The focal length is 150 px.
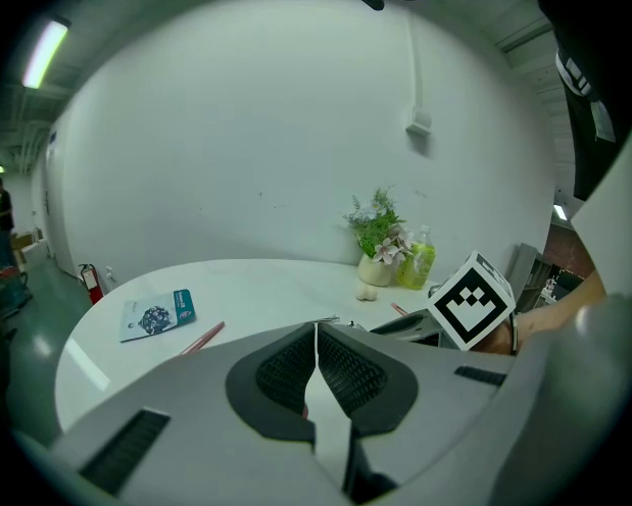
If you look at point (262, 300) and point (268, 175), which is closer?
point (262, 300)

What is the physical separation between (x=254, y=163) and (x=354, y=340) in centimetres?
57.4

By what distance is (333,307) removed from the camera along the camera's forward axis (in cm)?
34.2

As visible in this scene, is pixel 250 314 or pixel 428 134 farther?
pixel 428 134

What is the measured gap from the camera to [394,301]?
39.3 centimetres

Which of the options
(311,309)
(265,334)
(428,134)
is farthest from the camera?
(428,134)

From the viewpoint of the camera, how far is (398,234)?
1.370 feet

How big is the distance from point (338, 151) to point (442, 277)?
73.6 cm

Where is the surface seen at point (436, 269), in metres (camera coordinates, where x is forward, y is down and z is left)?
(0.614, 0.083, -0.559)

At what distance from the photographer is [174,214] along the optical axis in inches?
19.91

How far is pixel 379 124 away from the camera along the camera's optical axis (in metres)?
0.425

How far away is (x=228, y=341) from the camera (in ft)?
0.697

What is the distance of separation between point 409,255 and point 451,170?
456mm

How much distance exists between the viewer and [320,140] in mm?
445

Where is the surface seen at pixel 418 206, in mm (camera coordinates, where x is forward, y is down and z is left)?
(522, -177, -396)

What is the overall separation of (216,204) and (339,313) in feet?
1.818

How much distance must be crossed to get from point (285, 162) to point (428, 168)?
0.540 metres

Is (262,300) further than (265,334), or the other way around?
(262,300)

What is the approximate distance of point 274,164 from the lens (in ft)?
1.539

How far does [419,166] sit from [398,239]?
1.082 ft

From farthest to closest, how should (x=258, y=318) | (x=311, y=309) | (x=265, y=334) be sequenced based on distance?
(x=311, y=309), (x=258, y=318), (x=265, y=334)

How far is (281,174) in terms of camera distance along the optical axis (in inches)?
18.95

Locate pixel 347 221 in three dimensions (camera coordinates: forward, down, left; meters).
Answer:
(0.502, -0.104, -0.105)
